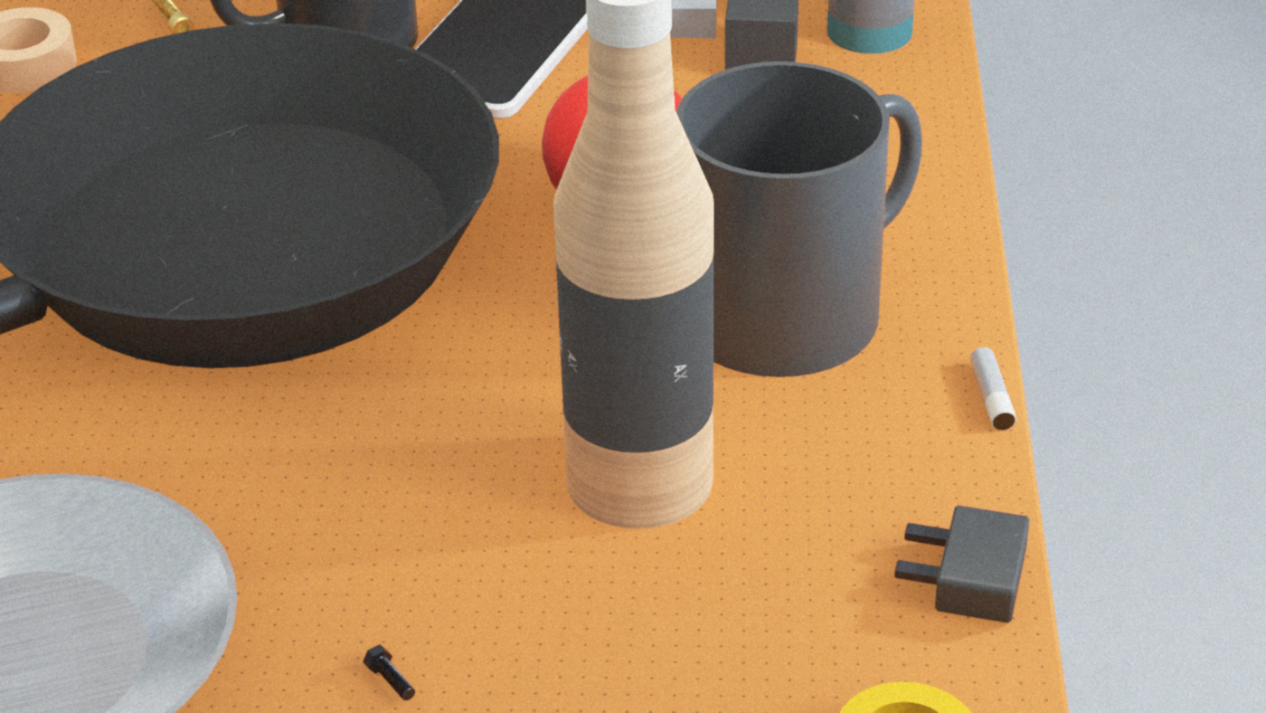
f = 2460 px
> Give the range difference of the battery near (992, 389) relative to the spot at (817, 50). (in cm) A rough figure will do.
-23 centimetres.
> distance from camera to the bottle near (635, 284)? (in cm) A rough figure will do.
91 centimetres.
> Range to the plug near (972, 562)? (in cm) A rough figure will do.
94 centimetres.
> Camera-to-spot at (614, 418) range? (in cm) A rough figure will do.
95 centimetres.
